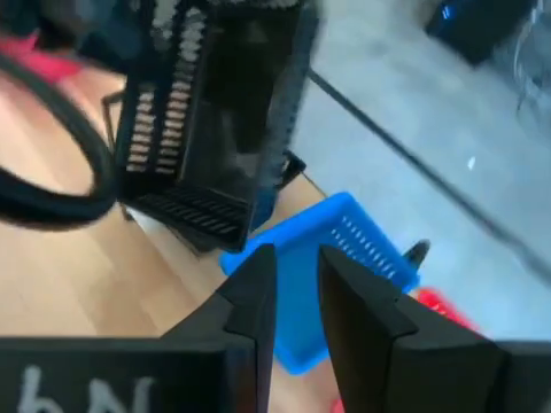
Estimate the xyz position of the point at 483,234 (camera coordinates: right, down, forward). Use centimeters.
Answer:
(92.9, 12.6, 171.8)

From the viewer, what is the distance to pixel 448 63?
2.51 meters

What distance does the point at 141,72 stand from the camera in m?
0.25

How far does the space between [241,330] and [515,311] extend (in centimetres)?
179.8

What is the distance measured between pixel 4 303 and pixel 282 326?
27.0 cm

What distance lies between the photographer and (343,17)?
8.375ft

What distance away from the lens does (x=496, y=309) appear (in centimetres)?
151.1

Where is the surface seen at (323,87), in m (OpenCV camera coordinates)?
(0.255, -0.648, 2.043)

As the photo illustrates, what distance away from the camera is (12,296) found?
0.34 m

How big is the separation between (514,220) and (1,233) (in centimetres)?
202.3

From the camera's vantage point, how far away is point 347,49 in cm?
232.8

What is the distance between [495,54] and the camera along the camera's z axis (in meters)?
2.65

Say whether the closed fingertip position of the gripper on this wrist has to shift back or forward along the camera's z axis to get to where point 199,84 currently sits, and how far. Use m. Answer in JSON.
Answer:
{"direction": "forward", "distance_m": 0.170}

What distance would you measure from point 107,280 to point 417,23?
117.93 inches

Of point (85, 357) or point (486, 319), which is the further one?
point (486, 319)

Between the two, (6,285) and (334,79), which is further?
(334,79)

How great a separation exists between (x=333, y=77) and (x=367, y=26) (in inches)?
27.86

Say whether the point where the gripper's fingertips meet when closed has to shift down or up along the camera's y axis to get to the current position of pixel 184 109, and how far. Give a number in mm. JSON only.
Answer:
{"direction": "up", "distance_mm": 93}

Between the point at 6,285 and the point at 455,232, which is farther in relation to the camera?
the point at 455,232

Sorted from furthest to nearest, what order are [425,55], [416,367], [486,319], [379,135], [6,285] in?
1. [425,55]
2. [379,135]
3. [486,319]
4. [6,285]
5. [416,367]

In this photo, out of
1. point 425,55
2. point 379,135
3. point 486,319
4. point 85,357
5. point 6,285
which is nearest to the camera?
point 85,357

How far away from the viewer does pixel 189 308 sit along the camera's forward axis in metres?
0.38

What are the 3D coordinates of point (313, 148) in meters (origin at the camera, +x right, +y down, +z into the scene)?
(0.175, -0.271, 1.754)

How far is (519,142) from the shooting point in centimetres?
218.9

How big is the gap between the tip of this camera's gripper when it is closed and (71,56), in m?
0.19

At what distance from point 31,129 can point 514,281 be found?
1.80 m

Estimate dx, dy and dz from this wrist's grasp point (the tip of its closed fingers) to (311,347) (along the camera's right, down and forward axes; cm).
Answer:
(3.1, 11.8, 25.2)
